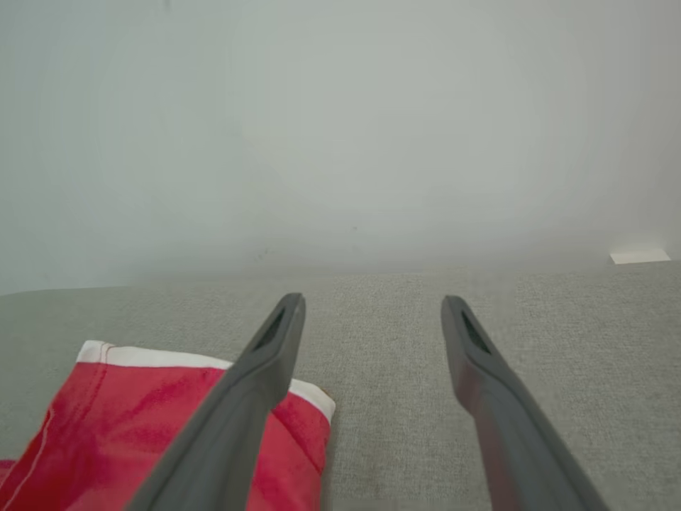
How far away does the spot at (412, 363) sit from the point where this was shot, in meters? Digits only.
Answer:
0.234
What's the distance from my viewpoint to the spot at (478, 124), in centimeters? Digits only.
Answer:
43.3
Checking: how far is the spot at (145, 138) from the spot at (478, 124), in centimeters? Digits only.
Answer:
48.4
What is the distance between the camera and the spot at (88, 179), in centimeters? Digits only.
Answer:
65.7
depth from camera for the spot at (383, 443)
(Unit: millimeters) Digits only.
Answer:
196
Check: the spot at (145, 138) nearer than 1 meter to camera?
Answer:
yep
